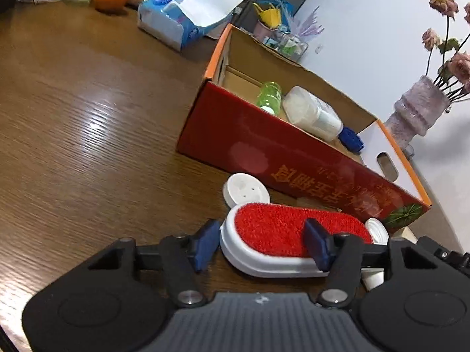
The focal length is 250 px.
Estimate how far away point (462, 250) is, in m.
0.516
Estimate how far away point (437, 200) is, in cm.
66.4
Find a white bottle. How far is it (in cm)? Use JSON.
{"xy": [310, 112], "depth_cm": 34.2}
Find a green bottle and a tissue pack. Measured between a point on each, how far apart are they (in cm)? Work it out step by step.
Green bottle: at (270, 96), depth ≈ 30.8 cm
Tissue pack: at (175, 13), depth ≈ 28.4 cm
Offset across the image ≈ 18.3 cm
Depth offset = 30.8 − 28.4 = 2.4 cm
Total distance = √(offset across the image² + depth offset²) = √(18.3² + 2.4²) = 18.5 cm
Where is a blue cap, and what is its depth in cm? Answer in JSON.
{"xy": [351, 138], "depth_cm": 43.0}
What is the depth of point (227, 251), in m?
0.145
